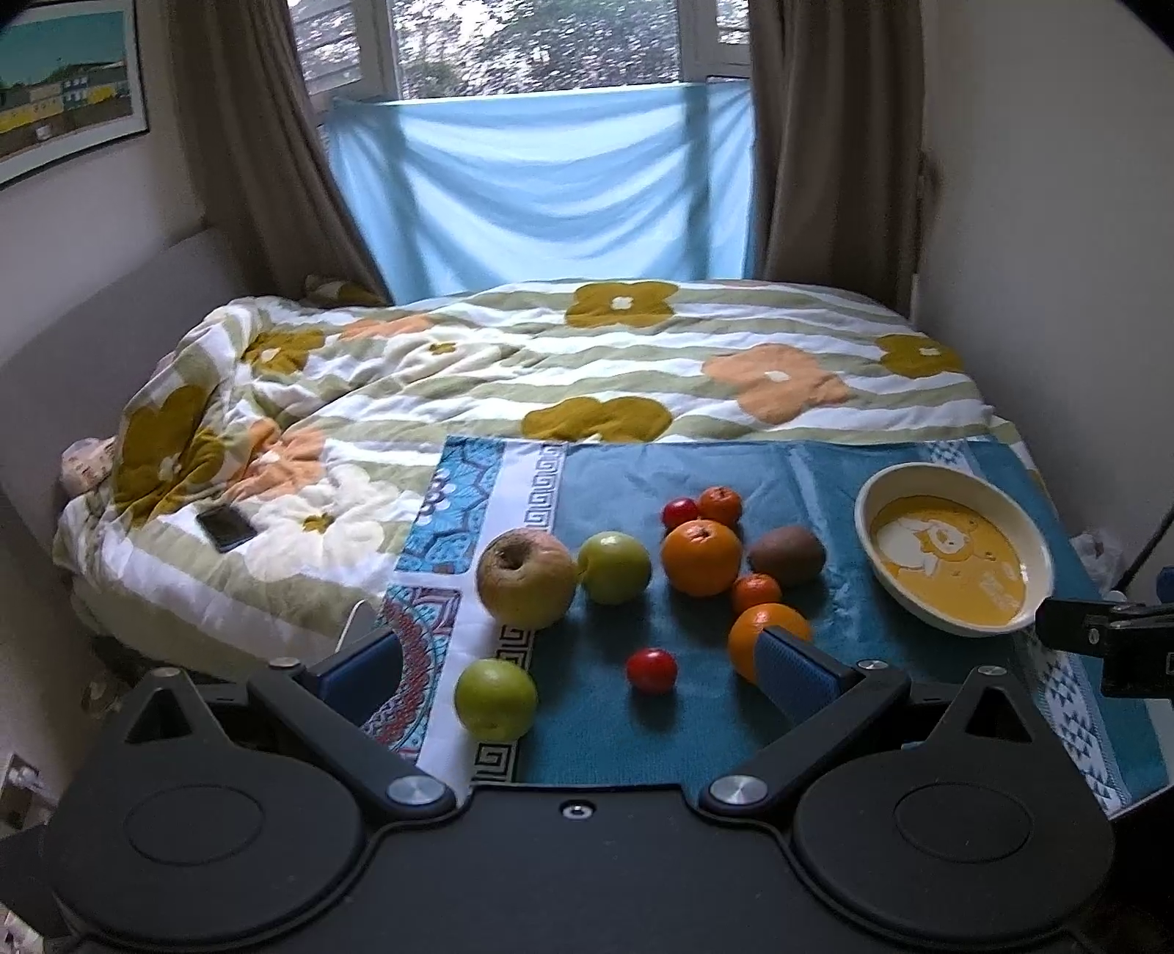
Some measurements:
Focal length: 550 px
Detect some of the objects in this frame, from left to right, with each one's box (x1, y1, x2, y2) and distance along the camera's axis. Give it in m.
- floral striped blanket: [55, 281, 1027, 678]; 0.905 m
- black smartphone: [196, 504, 257, 553]; 0.798 m
- light blue cloth: [326, 81, 754, 302]; 1.494 m
- green apple: [454, 659, 538, 743]; 0.311 m
- green apple: [577, 531, 652, 605]; 0.388 m
- small red tomato: [626, 648, 678, 694]; 0.341 m
- orange fruit: [661, 520, 742, 597]; 0.388 m
- small red tomato: [662, 498, 699, 531]; 0.455 m
- orange fruit: [697, 486, 743, 527]; 0.451 m
- orange fruit: [727, 603, 812, 685]; 0.338 m
- orange fruit: [731, 573, 782, 615]; 0.376 m
- brown kiwi: [748, 525, 826, 588]; 0.395 m
- brown curtain: [749, 0, 923, 313]; 1.023 m
- white and yellow bowl: [854, 463, 1054, 638]; 0.453 m

